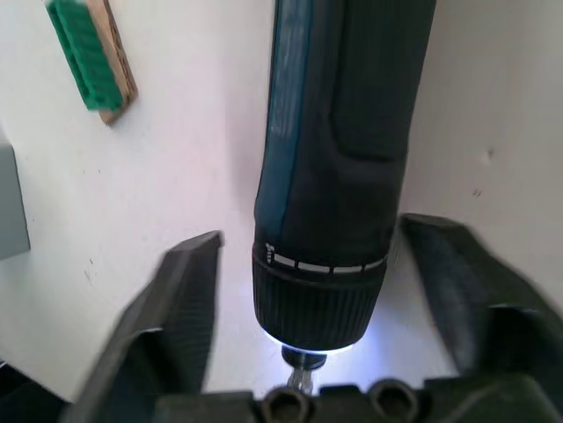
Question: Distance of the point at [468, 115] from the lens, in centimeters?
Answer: About 8.8 centimeters

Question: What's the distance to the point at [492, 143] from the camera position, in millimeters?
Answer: About 87 millimeters

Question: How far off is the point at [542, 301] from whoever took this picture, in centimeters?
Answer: About 6.5 centimeters

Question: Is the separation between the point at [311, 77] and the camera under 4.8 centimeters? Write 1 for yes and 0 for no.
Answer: 0

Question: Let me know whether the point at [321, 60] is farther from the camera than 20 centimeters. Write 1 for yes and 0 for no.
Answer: 0

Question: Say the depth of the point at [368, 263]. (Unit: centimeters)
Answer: About 8.9 centimeters

